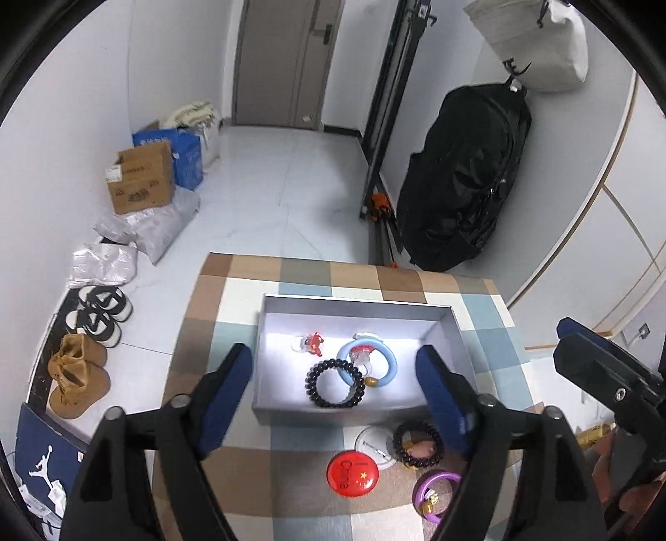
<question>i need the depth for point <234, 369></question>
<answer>9 cm.</answer>
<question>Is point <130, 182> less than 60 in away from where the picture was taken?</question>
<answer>yep</answer>
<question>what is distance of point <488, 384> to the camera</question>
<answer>Its depth is about 25 cm.</answer>
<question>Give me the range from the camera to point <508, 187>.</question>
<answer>Roughly 39 cm from the viewpoint.</answer>
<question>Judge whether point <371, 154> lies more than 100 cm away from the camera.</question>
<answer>yep</answer>
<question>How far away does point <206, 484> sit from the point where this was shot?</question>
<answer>Approximately 4 cm.</answer>
